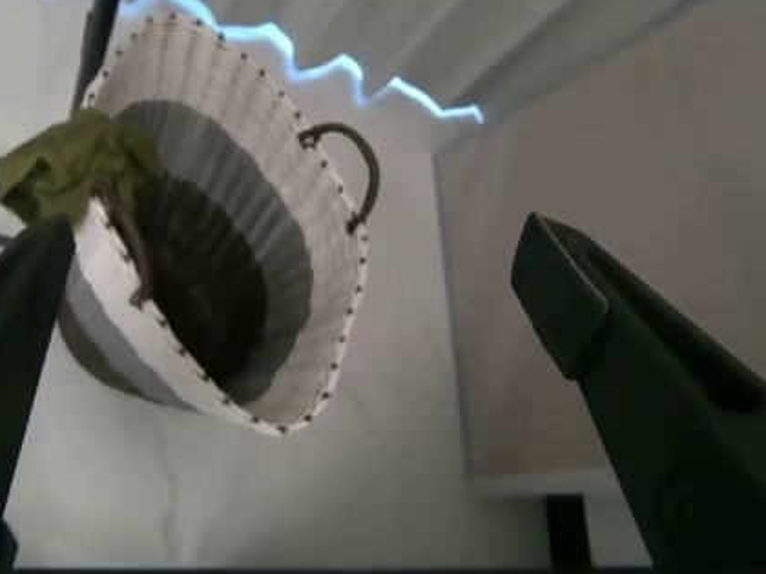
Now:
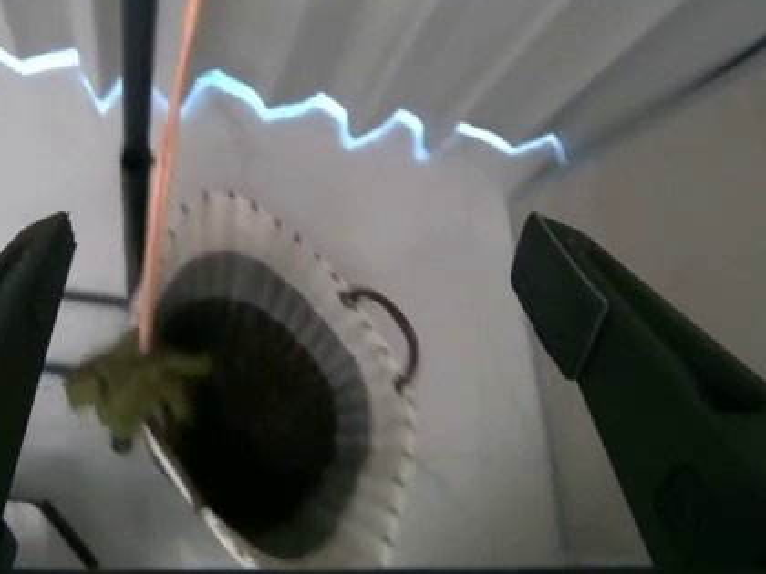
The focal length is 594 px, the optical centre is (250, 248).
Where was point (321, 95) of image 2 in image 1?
[270, 25]
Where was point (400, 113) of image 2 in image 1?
[342, 57]
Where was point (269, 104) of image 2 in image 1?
[219, 21]
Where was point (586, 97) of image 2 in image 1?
[510, 63]
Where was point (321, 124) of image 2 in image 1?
[268, 53]
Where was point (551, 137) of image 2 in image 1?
[473, 108]
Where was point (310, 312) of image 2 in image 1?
[258, 178]
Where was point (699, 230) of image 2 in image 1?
[609, 164]
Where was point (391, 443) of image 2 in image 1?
[338, 287]
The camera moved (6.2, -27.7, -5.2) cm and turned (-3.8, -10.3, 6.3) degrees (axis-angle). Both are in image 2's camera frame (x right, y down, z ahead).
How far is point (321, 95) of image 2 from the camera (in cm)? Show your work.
In image 1: (270, 25)
Lens distortion: small
Without the rotation = (270, 25) rotated by (3.8, 10.3, -6.3) degrees = (352, -33)
Disparity in y = -33 - 95 = -128 px
Pixels from centre = -33 - 248 = -281 px
Depth = (focal length × move down - pixels from centre × move ahead) / disparity = (594 × (-27.7) - (-281) × (-5.2)) / (-128) = (-16453.8 - 1461.2) / (-128) = -17915 / (-128) = 140.0 cm
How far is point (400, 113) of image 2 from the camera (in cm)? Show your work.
In image 1: (342, 57)
Lens distortion: small
Without the rotation = (342, 57) rotated by (3.8, 10.3, -6.3) degrees = (434, -13)
Disparity in y = -13 - 113 = -126 px
Pixels from centre = -13 - 248 = -261 px
Depth = (focal length × move down - pixels from centre × move ahead) / disparity = (594 × (-27.7) - (-261) × (-5.2)) / (-126) = (-16453.8 - 1357.2) / (-126) = -17811 / (-126) = 141.4 cm
